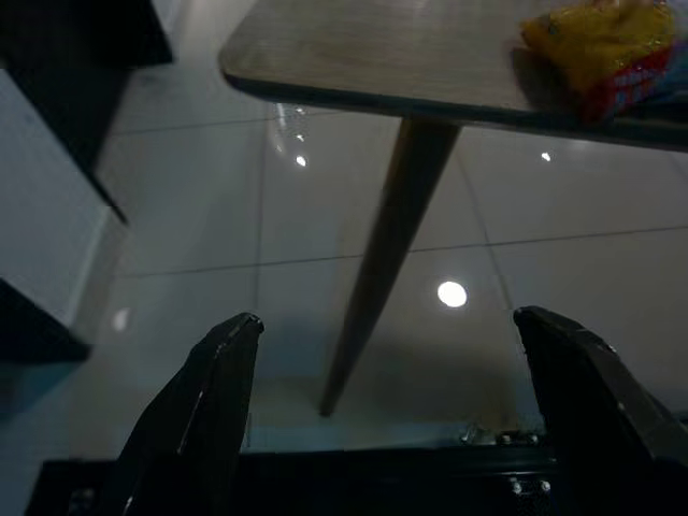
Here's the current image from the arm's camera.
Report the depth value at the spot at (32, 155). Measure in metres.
0.816 m
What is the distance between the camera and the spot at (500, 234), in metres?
1.061 m
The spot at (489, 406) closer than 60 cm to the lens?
No
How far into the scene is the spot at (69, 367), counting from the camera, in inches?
34.9 in
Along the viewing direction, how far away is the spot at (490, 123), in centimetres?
22.5 cm
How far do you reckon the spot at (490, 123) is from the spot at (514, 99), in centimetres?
1.6 cm
